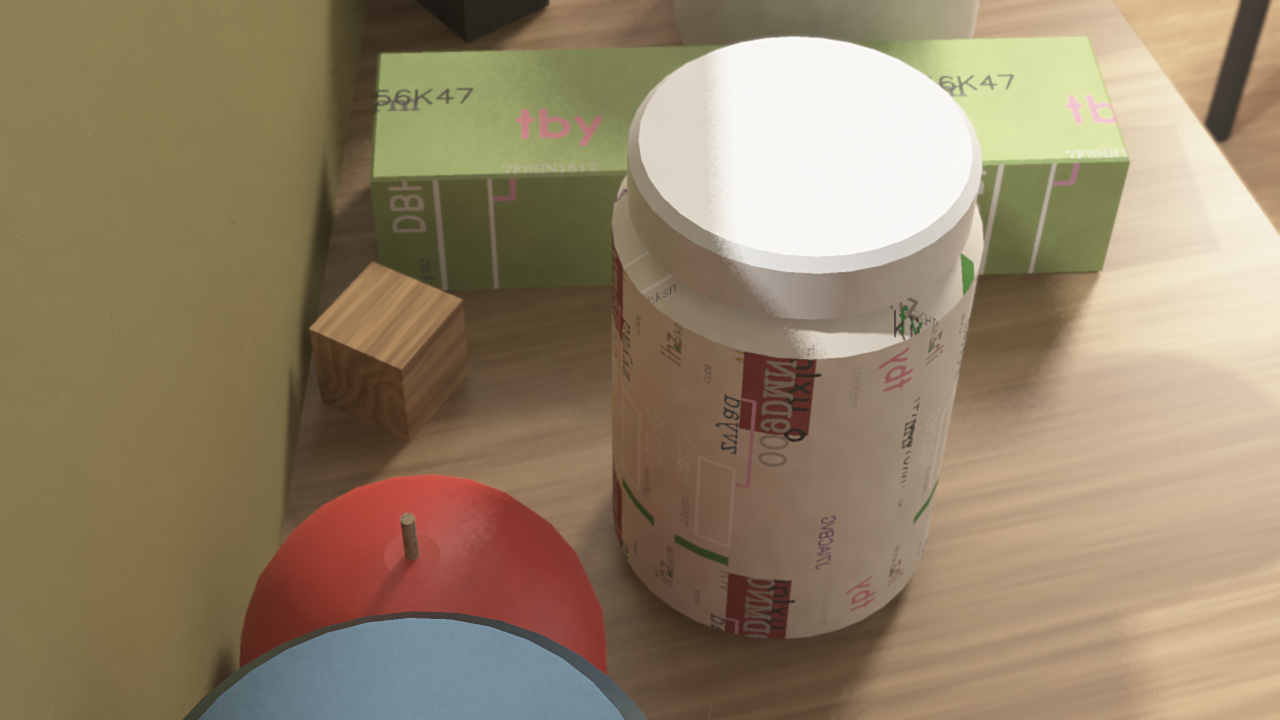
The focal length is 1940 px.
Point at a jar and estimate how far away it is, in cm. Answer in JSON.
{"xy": [788, 330], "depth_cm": 33.2}
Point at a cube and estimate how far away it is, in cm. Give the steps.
Position in the image: (390, 351)
Endpoints: (319, 318), (460, 382)
Size in the image = √((460 − 319)² + (382 − 318)²) = 155 px
Physical size ≈ 3.7 cm
Depth = focal length × physical size ÷ size in the image = 1940 × 3.7 ÷ 155 = 46.3 cm
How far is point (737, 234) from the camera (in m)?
0.324
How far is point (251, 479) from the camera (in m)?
0.384
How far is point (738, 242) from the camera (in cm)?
32.3
